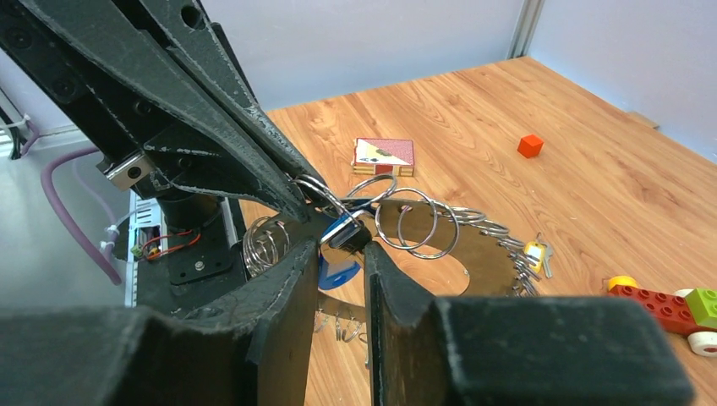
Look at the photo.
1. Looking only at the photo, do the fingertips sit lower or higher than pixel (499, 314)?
The fingertips are higher in the photo.
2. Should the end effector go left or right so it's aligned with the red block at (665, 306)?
right
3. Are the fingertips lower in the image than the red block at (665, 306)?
No.
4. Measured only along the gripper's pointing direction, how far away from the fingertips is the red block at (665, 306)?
About 0.069 m along the axis.
